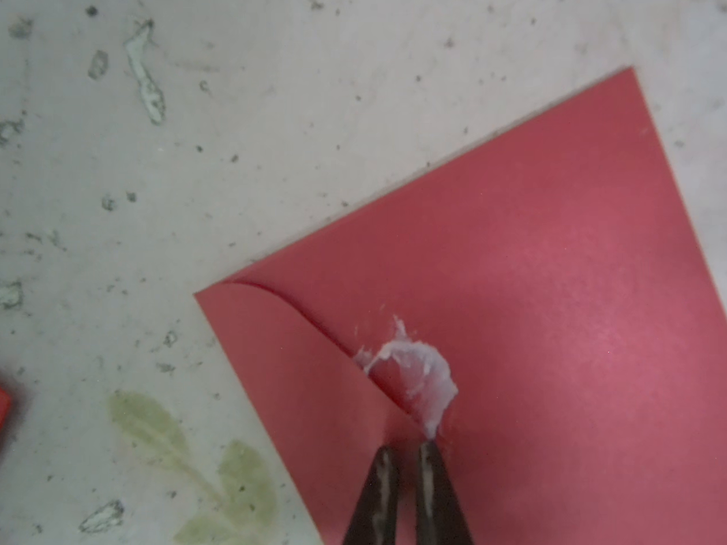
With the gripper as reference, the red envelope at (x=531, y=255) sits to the right.
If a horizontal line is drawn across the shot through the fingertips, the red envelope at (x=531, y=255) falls above it.
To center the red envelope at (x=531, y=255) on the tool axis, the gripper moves 29 millimeters to the right and 46 millimeters up.
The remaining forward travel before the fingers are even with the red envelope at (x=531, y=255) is 17 millimeters.
